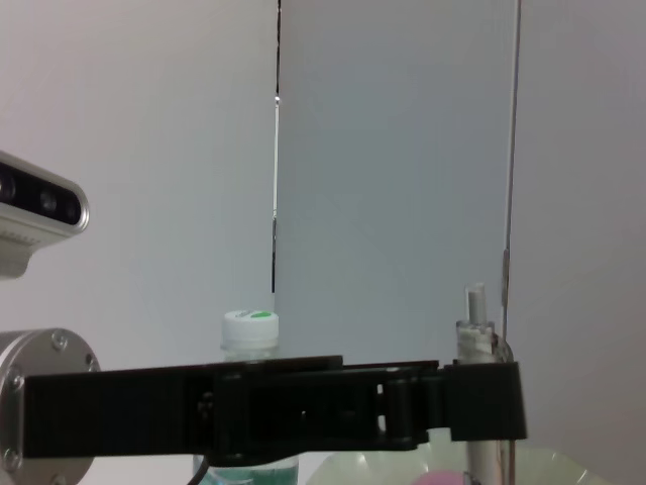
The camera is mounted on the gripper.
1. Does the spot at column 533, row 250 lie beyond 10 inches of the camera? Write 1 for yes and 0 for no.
1
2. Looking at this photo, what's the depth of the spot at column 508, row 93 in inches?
Around 20.2 inches.
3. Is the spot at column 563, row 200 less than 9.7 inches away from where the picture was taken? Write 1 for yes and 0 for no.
0
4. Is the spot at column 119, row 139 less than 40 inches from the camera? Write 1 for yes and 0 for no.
1
